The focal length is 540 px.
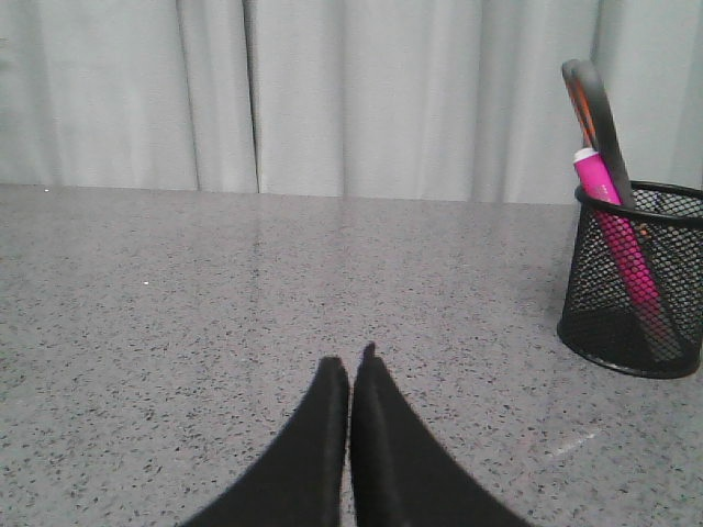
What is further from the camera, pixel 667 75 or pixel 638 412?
pixel 667 75

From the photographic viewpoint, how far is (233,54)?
0.604 meters

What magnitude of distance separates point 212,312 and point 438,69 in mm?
392

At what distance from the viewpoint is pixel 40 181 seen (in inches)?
25.93

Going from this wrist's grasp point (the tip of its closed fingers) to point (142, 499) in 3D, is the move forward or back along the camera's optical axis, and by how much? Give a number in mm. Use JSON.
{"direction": "forward", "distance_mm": 100}

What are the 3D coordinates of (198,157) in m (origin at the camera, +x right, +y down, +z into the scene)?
(-0.186, -0.101, 0.654)

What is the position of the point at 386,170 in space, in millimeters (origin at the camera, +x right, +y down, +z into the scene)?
(42, -89, 676)

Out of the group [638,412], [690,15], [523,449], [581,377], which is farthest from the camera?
[690,15]

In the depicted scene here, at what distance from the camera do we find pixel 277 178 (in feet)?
2.151

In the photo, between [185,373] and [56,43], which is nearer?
[185,373]

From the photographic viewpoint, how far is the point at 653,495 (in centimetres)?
22.7

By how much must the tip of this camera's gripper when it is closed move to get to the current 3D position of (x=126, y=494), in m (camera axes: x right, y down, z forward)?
(-0.089, 0.067, 0.101)

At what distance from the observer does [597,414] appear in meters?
0.277

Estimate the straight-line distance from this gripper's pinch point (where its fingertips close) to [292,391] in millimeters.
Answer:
177

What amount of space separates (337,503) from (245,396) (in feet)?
0.738

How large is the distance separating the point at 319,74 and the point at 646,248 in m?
0.424

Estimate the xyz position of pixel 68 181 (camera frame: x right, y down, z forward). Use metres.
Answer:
(-0.343, -0.073, 0.661)

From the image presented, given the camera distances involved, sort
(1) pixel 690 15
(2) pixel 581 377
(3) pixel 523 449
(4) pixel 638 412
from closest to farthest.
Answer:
(3) pixel 523 449, (4) pixel 638 412, (2) pixel 581 377, (1) pixel 690 15

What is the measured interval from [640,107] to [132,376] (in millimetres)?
617

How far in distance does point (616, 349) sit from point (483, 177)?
1.277 ft

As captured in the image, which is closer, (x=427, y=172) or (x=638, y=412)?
(x=638, y=412)

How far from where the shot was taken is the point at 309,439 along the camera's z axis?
79 millimetres

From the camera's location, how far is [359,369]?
0.104m

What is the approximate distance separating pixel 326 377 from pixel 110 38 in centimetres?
62.2

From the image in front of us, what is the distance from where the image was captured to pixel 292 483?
68mm

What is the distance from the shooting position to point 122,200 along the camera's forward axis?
60.7 cm

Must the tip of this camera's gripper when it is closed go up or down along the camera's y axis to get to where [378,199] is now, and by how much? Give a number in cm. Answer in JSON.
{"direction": "up", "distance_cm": 8.5}
